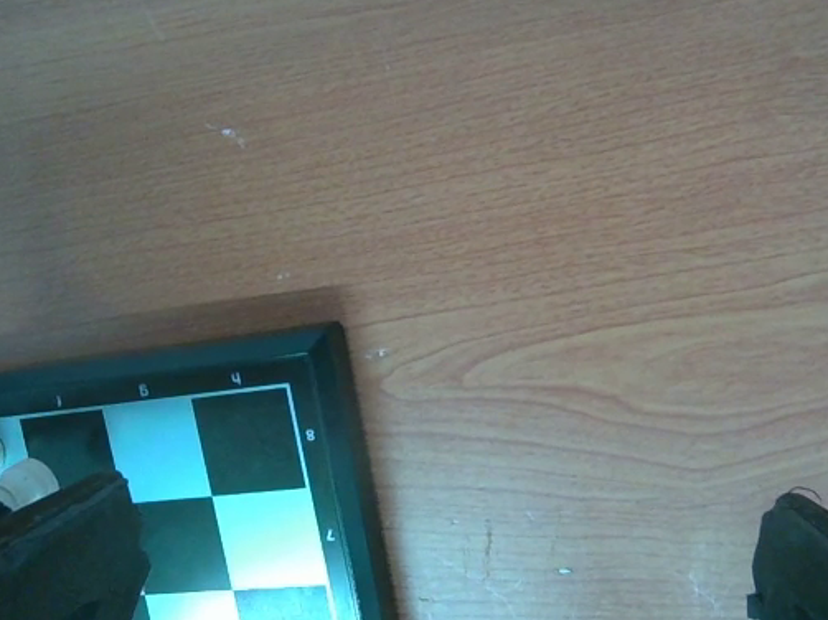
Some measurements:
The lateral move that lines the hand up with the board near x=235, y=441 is 67 millimeters left.
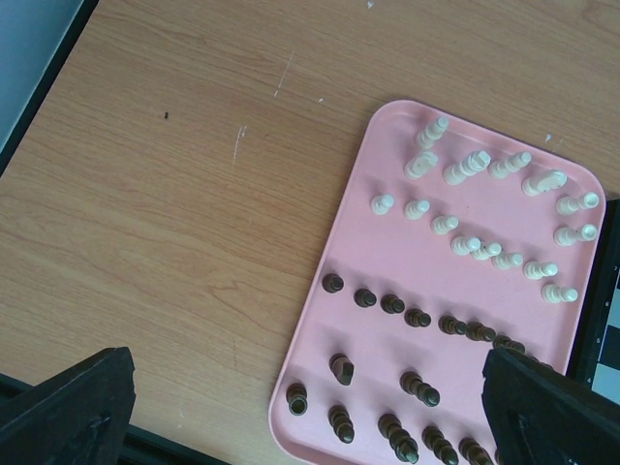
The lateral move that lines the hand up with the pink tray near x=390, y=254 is 69 millimeters right.
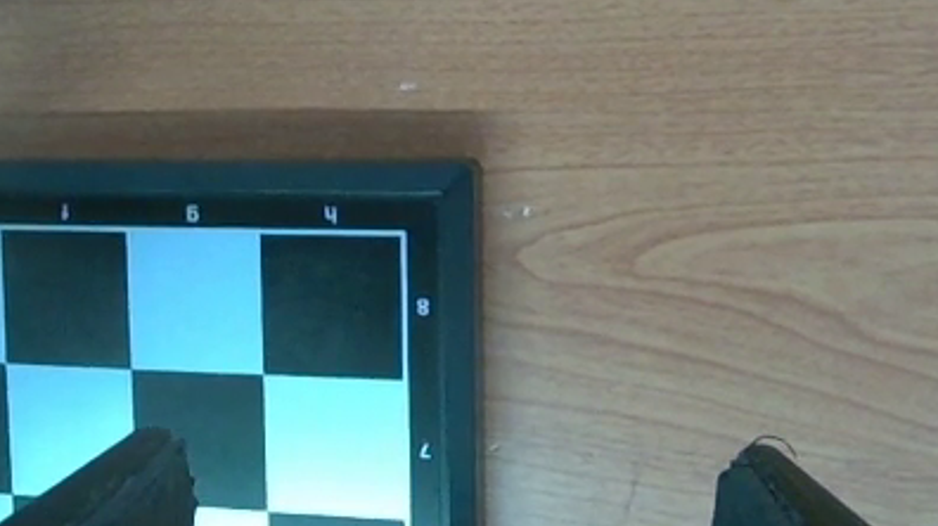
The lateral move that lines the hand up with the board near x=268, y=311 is 43 millimeters left.
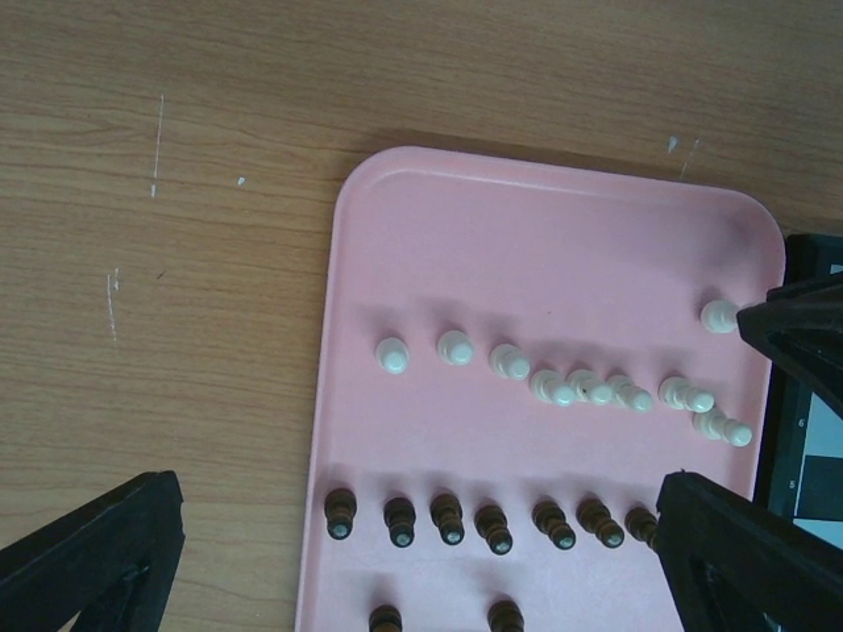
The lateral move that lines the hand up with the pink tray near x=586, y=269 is 82 millimeters right.
